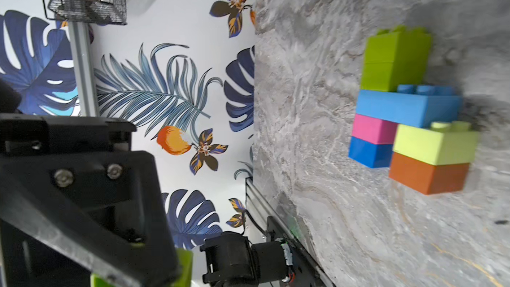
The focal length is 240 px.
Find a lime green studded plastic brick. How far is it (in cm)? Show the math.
Position in the image: (444, 144)
Endpoints: (435, 122), (436, 165)
Span in the image = sqrt((436 - 435)^2 + (165 - 122)^2) = 43 px
Real span ≈ 2.6 cm
Distance from the camera = focal length * real span / span in the image = 240 * 2.6 / 43 = 14.5 cm
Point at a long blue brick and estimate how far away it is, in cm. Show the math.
Position in the image: (408, 108)
Endpoints: (408, 125), (409, 85)
Span in the image = sqrt((409 - 408)^2 + (125 - 85)^2) = 40 px
Real span ≈ 2.7 cm
Distance from the camera = focal length * real span / span in the image = 240 * 2.7 / 40 = 16.2 cm
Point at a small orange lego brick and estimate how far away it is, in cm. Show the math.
Position in the image: (429, 179)
Endpoints: (425, 194), (430, 164)
Span in the image = sqrt((430 - 425)^2 + (194 - 164)^2) = 30 px
Real span ≈ 1.8 cm
Distance from the camera = focal length * real span / span in the image = 240 * 1.8 / 30 = 14.4 cm
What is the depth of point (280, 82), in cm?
45.6
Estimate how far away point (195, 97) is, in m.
0.62
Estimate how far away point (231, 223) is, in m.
0.74
